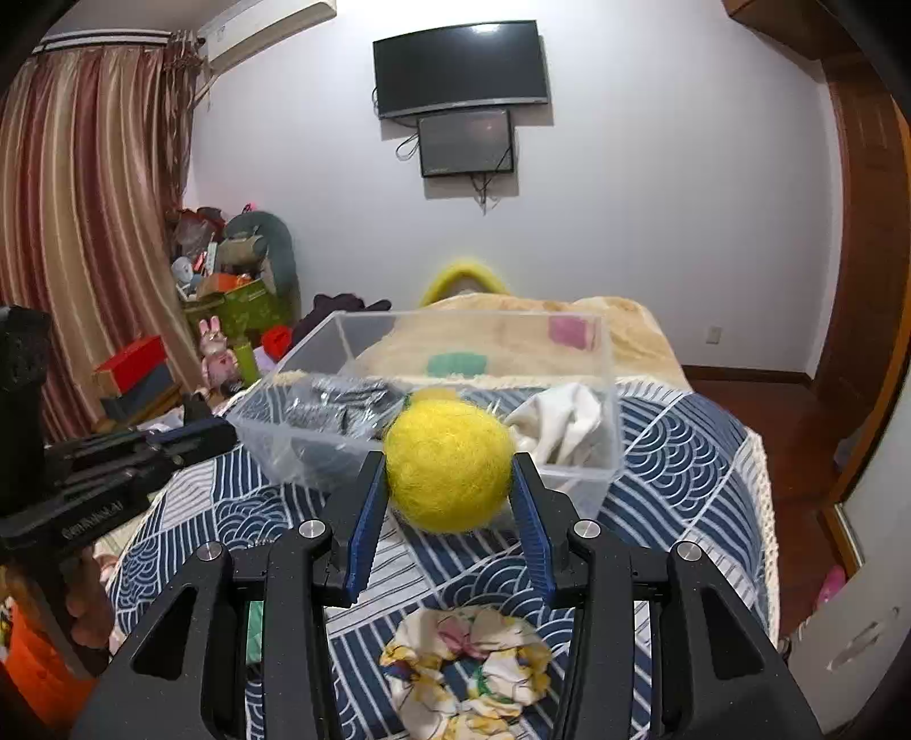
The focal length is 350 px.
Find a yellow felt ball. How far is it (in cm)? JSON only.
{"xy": [448, 464], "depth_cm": 11.0}
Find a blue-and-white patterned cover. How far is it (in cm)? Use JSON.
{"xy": [682, 456], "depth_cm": 20.5}
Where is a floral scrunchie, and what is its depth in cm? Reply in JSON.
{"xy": [472, 665], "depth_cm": 13.9}
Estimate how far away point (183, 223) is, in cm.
144.5
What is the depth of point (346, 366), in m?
0.358
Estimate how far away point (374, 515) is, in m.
0.091
